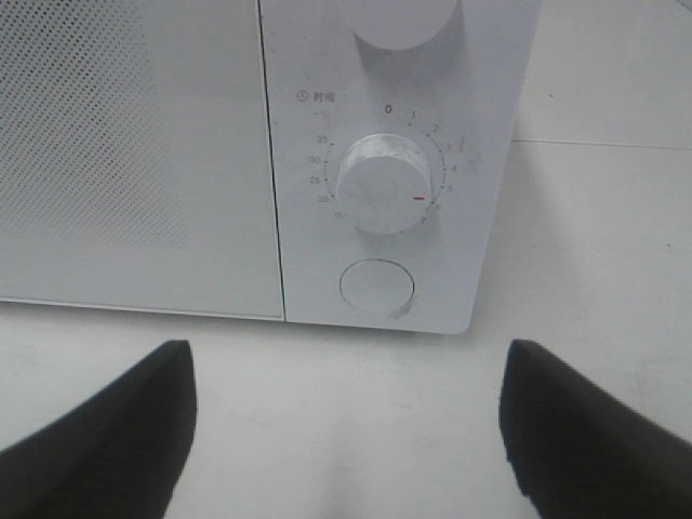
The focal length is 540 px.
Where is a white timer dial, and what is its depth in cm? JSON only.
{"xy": [381, 184], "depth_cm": 20.4}
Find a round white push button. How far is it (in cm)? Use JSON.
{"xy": [376, 288], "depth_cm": 25.9}
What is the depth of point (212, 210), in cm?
24.1
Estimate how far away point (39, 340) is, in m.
0.29
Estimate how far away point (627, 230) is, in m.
0.38
